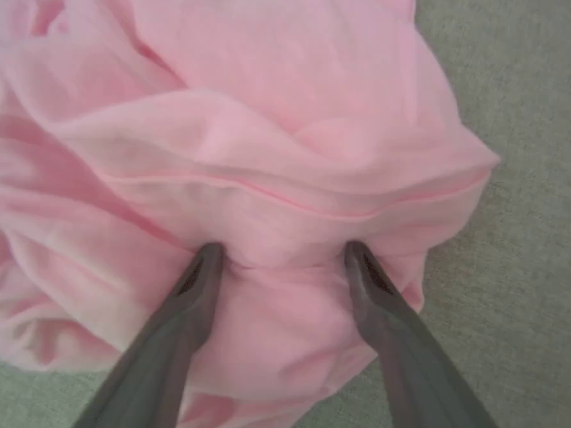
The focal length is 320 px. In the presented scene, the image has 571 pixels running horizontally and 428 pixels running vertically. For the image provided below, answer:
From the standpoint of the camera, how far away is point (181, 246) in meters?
0.106

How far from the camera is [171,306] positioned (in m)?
0.079

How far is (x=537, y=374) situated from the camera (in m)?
0.114

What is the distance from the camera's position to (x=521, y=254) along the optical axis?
0.126 m

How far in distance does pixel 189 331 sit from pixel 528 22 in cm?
22.4

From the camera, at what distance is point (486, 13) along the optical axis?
166 mm

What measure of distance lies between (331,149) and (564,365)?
122mm

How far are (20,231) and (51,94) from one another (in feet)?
0.132

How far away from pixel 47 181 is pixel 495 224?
163mm

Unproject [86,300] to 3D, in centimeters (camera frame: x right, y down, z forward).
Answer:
(-5.6, 2.4, 9.0)

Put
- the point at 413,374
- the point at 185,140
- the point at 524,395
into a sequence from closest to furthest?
1. the point at 413,374
2. the point at 185,140
3. the point at 524,395

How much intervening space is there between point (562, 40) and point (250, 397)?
22.8 cm

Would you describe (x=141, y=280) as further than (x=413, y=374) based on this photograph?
Yes

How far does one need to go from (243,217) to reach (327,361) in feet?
0.168

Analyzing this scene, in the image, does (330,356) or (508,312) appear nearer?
(330,356)

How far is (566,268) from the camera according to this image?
12.3cm

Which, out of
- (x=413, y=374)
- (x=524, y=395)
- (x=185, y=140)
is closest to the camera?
(x=413, y=374)

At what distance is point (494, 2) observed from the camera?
16.9cm

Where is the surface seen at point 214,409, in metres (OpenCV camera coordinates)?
(-0.023, 0.063, 0.103)

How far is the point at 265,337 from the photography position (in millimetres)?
95

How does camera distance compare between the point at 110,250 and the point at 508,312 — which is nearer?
the point at 110,250

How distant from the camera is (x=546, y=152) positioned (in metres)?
0.138

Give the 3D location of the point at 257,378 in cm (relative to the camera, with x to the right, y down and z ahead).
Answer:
(-0.9, 4.9, 9.6)
